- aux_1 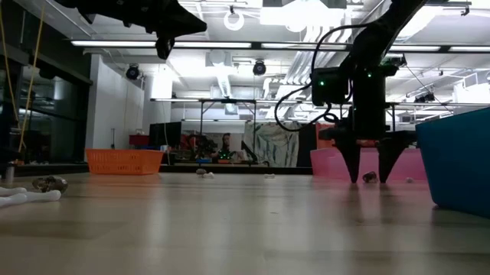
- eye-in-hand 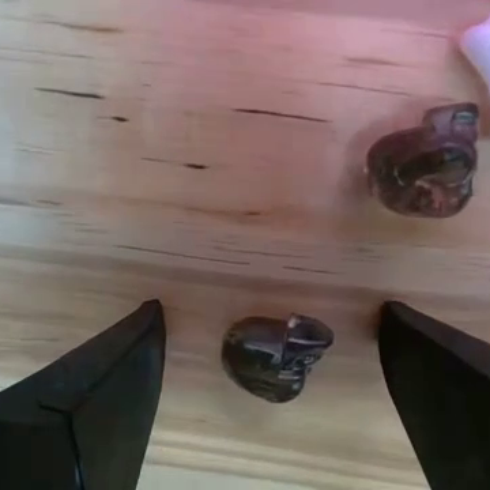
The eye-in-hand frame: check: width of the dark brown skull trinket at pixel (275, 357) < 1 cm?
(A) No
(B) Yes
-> (A)
